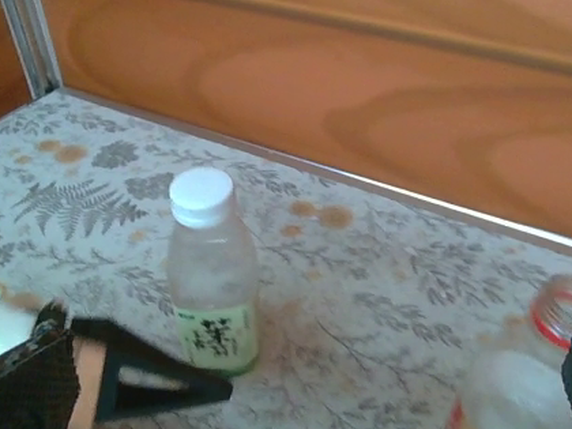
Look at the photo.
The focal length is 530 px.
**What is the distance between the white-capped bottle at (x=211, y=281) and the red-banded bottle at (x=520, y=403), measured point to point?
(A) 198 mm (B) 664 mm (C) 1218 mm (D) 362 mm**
(A)

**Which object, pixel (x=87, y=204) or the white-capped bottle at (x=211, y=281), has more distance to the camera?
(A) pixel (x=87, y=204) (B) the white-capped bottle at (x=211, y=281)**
(A)

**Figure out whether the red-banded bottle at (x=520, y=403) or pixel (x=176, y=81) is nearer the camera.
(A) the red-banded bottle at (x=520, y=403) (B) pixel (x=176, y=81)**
(A)

